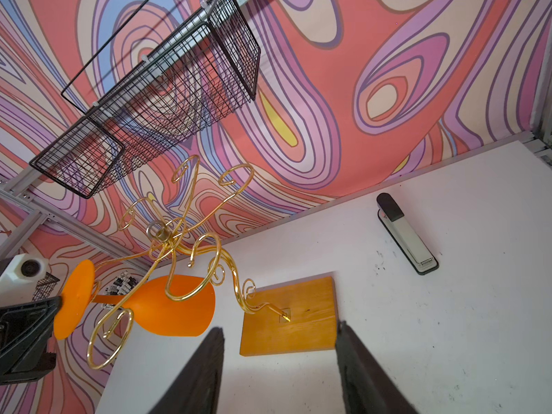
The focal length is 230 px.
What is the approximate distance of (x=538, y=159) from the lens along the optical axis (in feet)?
1.358

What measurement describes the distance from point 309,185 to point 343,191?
3.64 inches

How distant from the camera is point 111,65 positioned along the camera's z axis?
1.452 ft

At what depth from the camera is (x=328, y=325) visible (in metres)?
0.418

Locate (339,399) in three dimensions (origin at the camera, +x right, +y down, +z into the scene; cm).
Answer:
(10.1, 28.6, 36.6)

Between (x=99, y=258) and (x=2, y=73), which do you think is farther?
(x=99, y=258)

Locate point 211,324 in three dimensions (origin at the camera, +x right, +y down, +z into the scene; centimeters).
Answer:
(-16.4, 28.0, 58.7)

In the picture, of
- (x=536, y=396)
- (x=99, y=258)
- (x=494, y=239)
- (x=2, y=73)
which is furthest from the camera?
(x=99, y=258)

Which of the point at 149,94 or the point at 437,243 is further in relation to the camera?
the point at 149,94

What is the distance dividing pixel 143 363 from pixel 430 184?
0.841 meters

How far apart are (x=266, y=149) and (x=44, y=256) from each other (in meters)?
0.723

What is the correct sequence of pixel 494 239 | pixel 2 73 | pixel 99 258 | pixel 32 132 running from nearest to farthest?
pixel 494 239
pixel 2 73
pixel 32 132
pixel 99 258

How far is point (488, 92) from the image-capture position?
431 mm

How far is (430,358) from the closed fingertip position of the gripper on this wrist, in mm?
370

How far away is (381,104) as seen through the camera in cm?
45.9

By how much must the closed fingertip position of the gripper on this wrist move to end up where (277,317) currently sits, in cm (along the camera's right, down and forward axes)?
(0.4, 16.4, 38.6)

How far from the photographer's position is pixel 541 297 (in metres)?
0.317

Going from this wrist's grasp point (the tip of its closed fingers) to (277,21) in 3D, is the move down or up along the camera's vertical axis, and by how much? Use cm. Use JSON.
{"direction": "up", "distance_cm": 33.6}

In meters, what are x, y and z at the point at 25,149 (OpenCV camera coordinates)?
(-0.627, -0.135, 0.576)

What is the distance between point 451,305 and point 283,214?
437 mm

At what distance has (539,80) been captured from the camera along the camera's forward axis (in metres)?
0.412

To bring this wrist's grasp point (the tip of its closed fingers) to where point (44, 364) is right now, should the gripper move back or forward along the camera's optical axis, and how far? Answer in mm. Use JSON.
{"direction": "forward", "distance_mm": 182}

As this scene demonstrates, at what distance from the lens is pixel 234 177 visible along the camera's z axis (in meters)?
0.615

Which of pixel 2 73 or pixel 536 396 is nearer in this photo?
pixel 536 396

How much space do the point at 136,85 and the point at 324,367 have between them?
574mm

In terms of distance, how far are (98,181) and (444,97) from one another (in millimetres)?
674

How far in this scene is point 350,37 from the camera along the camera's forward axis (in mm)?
388
